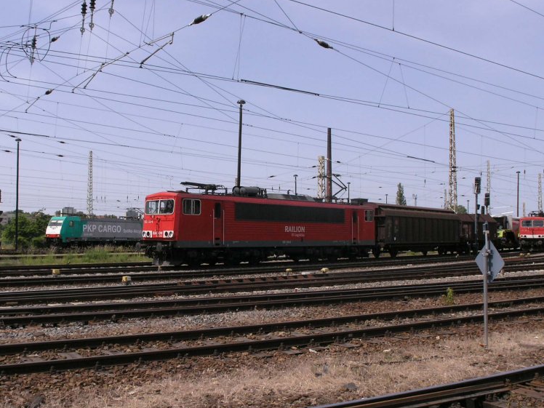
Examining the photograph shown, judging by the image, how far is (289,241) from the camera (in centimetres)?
2581

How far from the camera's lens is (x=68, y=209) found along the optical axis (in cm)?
4455

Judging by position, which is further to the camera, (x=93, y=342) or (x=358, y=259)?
(x=358, y=259)

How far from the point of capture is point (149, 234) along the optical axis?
2265 centimetres

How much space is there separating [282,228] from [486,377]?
19135 millimetres

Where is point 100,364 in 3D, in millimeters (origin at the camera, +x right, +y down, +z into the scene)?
(-2428, 2280, 7492)

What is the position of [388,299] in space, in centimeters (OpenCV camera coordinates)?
(310, 254, 1419)

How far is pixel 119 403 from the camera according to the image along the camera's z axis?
592 centimetres

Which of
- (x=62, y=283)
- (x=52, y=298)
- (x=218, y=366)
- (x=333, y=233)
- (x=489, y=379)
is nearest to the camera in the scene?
(x=489, y=379)

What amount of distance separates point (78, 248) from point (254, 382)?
38.1m

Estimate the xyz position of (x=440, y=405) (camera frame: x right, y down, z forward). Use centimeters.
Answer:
(181, 217, 571)

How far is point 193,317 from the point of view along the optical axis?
11232 mm

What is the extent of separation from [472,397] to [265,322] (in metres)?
5.56

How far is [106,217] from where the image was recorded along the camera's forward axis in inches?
1904

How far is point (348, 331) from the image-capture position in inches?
379

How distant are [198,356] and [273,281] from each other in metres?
9.16

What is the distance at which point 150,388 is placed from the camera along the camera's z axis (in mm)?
6531

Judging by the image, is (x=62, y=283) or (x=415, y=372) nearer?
(x=415, y=372)

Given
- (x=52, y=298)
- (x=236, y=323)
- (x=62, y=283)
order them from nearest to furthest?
(x=236, y=323) < (x=52, y=298) < (x=62, y=283)

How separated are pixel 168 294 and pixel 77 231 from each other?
30418 millimetres

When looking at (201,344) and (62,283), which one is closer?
(201,344)

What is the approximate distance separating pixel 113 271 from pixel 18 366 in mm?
15059

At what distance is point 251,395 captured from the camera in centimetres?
625
